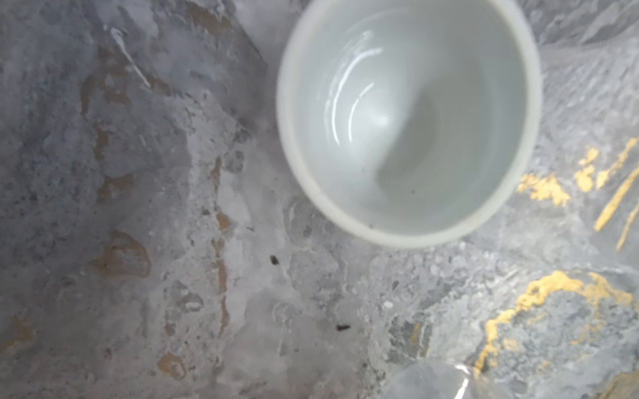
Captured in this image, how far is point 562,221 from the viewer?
10.3 cm

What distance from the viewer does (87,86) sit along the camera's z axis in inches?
4.53

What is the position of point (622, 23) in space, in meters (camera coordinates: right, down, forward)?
(0.075, -0.040, 0.098)

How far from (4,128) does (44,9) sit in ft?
0.10

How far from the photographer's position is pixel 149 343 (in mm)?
120

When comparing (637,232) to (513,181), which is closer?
(513,181)

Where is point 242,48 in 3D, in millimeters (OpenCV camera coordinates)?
(-19, -35, 109)

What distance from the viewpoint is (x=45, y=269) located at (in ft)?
0.40

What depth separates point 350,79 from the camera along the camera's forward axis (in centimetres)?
10.5

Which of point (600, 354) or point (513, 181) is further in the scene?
point (600, 354)

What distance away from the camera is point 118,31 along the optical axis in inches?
4.44

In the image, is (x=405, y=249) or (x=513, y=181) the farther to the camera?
(x=405, y=249)

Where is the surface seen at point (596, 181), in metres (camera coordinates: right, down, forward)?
(0.075, -0.004, 0.101)

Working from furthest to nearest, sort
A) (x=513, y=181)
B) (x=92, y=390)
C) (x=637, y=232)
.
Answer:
(x=92, y=390) → (x=637, y=232) → (x=513, y=181)

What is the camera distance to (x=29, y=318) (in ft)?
0.40

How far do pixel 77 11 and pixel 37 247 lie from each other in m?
0.06

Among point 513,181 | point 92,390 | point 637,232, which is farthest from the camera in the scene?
point 92,390

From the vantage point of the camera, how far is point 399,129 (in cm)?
10.3

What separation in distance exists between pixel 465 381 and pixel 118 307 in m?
0.11

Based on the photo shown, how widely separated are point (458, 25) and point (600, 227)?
6.9 cm

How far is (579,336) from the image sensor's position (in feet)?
0.34

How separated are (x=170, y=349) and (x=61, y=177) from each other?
0.177 ft
